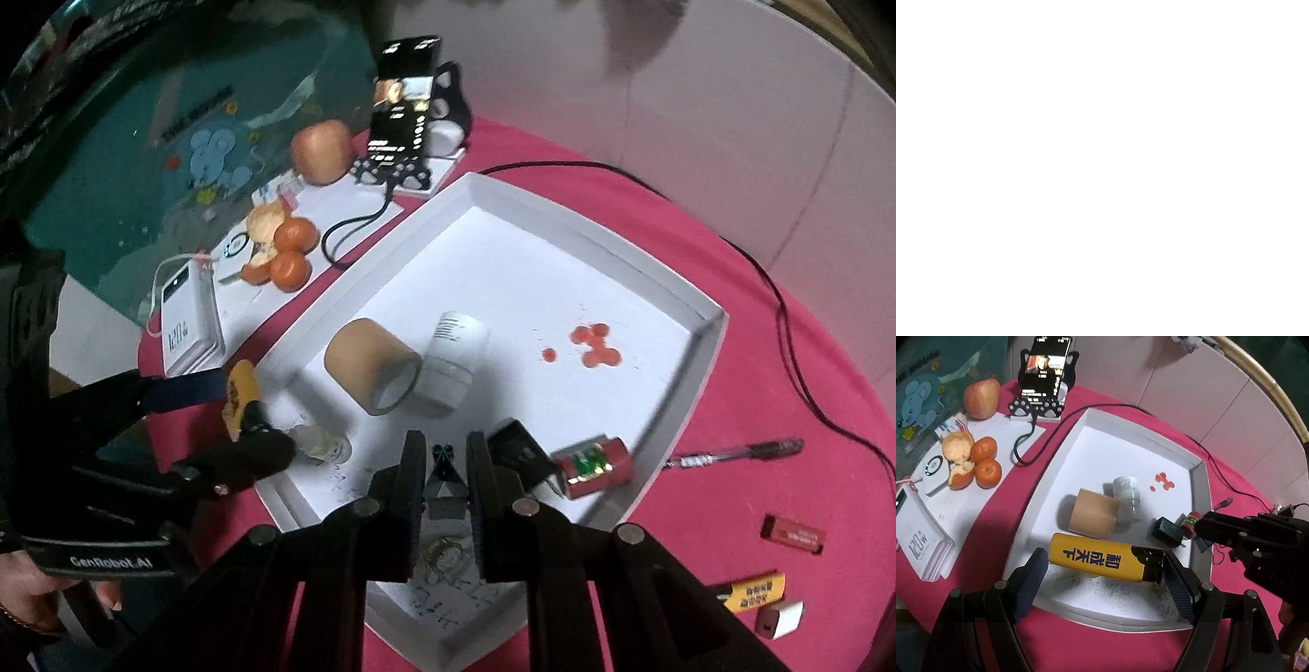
**distance from camera to the white tray near (1200, 504)? Report lengths in cm. A rough figure will do. Tell me briefly.**
I'd estimate 28 centimetres.

**What distance is there between the spot at (971, 439) and the yellow lighter near (1105, 561)? Report lengths in cm. A rough figure will do. Tell me briefly.**
They're about 27 centimetres apart.

**Compute the depth of the black charger near (1167, 532) in camera coordinates. Report lengths in cm. A rough figure will do. Tell me briefly.**
Depth: 23 centimetres.

**Which of the two, the brown tape roll near (1093, 517) or the white bottle near (1127, 498), is further from the camera? Tell me briefly.**
The white bottle, it's more distant.

**I want the one farther from the camera, the spot at (1129, 635) or the yellow lighter near (1105, 561). Tell me briefly.**
It's the spot at (1129, 635).

**How far into the scene is the spot at (1172, 520), counting from the camera? Report lengths in cm. A rough figure will do. Tell me briefly.**
Somewhere near 26 centimetres.

**Check which of the spot at (971, 439) and the spot at (1137, 648) is farther from the camera. Tell me briefly.**
The more distant is the spot at (971, 439).

